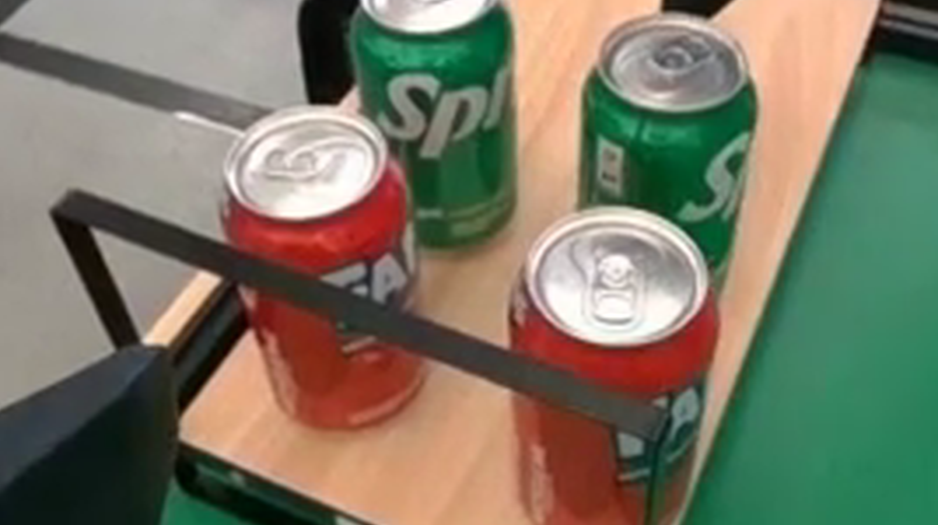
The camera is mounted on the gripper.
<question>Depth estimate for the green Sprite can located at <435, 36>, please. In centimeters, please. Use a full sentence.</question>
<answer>Looking through the camera, the green Sprite can located at <435, 36> is about 43.7 cm away.</answer>
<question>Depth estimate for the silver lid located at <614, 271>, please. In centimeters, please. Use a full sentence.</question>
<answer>Looking through the camera, the silver lid located at <614, 271> is about 35.1 cm away.</answer>
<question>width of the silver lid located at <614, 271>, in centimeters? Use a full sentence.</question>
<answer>The silver lid located at <614, 271> is approximately 5.6 cm in width.</answer>
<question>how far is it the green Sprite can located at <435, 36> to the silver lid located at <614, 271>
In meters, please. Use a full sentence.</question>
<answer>The 3D distance between the green Sprite can located at <435, 36> and the silver lid located at <614, 271> comes to 0.134 m.</answer>
